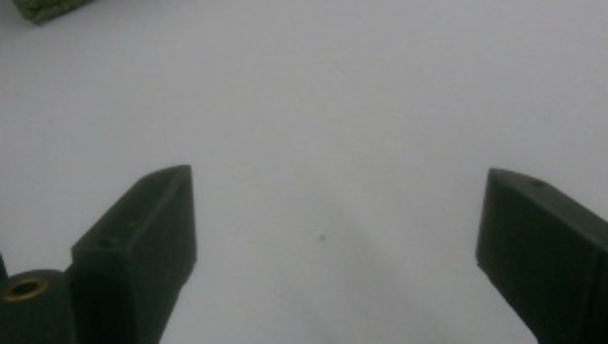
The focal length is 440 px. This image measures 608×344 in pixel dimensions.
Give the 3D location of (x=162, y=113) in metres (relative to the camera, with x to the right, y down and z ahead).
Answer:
(-0.086, -0.035, 0.262)

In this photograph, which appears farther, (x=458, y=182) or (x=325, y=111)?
(x=325, y=111)

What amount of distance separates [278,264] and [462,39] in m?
0.191

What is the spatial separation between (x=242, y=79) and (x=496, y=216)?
0.684 ft

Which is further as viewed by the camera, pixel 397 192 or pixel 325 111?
pixel 325 111

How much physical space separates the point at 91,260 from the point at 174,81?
22.8 cm

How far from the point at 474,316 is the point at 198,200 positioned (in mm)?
141

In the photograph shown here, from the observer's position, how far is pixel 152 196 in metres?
0.085

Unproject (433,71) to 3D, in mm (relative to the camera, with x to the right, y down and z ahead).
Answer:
(80, -62, 269)

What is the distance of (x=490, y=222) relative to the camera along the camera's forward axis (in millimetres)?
97

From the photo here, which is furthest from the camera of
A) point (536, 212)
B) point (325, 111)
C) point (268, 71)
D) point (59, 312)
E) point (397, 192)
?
point (268, 71)

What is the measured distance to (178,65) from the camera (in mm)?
285

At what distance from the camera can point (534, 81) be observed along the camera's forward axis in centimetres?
26.0

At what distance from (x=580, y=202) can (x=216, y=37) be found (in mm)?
239

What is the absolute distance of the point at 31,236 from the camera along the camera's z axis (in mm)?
220

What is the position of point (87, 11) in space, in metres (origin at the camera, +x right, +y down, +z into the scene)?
(-0.163, -0.122, 0.323)

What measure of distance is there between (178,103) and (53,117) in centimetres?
7.8

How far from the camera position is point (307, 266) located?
204 mm

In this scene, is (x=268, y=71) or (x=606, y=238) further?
(x=268, y=71)

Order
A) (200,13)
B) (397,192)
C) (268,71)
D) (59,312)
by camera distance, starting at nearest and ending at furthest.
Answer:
(59,312)
(397,192)
(268,71)
(200,13)

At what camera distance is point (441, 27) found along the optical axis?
0.957 ft

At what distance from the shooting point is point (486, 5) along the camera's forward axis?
30.2 cm

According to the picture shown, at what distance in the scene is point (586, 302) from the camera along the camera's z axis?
7.1cm
